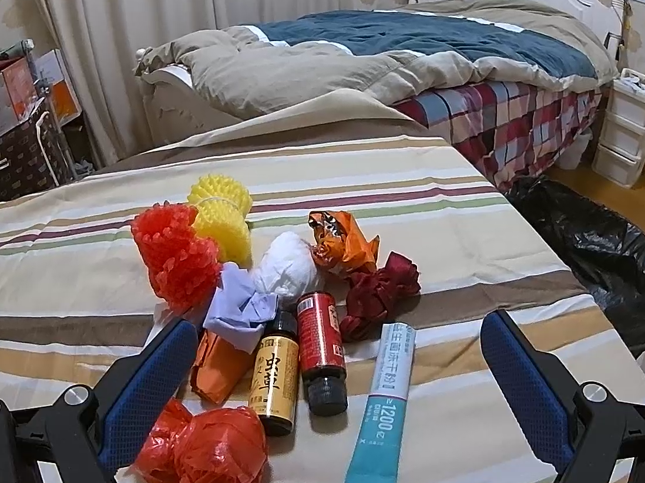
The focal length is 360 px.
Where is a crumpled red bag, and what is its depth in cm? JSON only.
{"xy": [216, 458], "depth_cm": 11.2}
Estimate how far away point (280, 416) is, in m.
0.149
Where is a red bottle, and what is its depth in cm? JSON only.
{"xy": [321, 351], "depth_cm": 17.7}
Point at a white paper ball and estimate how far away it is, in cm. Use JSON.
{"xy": [284, 270], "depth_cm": 21.4}
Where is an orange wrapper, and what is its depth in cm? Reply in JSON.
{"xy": [341, 245], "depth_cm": 22.6}
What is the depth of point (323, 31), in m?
1.060
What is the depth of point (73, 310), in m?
0.224
